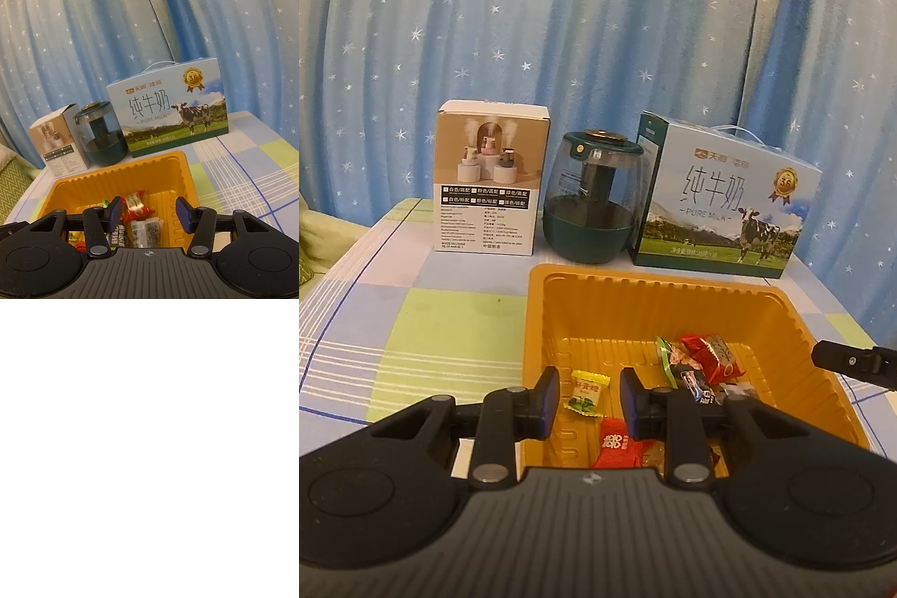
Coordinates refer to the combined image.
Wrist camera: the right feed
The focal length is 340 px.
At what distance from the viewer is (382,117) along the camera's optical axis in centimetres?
69.7

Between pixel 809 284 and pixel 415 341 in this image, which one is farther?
pixel 809 284

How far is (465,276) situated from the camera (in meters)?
0.384

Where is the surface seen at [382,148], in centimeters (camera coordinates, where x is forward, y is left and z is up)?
(75.2, 59.8, 41.7)

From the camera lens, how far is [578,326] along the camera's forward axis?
0.325 meters

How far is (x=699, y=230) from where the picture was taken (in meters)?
0.464

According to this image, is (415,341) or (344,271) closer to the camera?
(415,341)

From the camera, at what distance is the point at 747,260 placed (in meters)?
0.506

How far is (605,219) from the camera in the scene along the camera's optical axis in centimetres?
43.1

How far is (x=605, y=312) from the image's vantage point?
32.1cm

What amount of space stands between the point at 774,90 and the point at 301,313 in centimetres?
87.7

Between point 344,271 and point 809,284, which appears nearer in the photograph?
point 344,271

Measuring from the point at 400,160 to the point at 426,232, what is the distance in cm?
46.1

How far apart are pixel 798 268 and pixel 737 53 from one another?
42.4cm

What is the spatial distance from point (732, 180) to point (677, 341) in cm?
23.9

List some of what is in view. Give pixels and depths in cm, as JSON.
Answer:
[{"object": "humidifier box", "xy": [490, 184], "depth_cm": 38.2}, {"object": "red packet", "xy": [619, 448], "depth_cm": 22.2}, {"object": "pure milk carton", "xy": [725, 203], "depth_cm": 44.2}, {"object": "dark green humidifier", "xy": [593, 203], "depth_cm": 42.6}, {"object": "yellow candy", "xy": [587, 391], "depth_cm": 27.1}, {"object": "orange plastic tray", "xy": [647, 300], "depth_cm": 32.0}]

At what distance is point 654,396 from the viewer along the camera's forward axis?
0.342 ft

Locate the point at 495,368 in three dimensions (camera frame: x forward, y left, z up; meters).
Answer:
(0.289, 0.090, -0.061)
